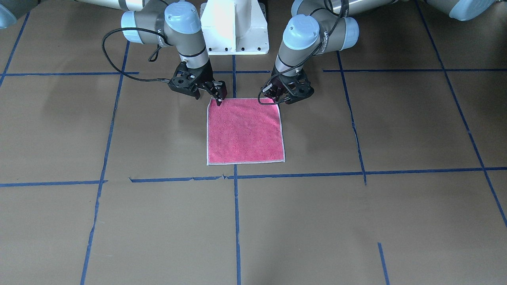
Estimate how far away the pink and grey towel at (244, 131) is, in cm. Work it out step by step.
Actual size ~ 24.9 cm
Edge pixels: (206, 131), (283, 131)
Apparent size = 283 - 206 = 77 px
Focal length ~ 270 px
Distance = focal length * actual size / apparent size = 270 * 24.9 / 77 = 87.3 cm
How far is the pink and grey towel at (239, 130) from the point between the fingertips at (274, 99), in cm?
16.3
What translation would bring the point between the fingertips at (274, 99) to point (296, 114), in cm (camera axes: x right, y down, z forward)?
7.4, 5.2, 0.2
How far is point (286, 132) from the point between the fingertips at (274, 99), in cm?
12.0
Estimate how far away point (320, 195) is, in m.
0.821
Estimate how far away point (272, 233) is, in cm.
77.4
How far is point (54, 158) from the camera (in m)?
0.835
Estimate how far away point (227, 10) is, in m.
0.933
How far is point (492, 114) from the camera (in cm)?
96.8
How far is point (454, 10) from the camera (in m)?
0.731
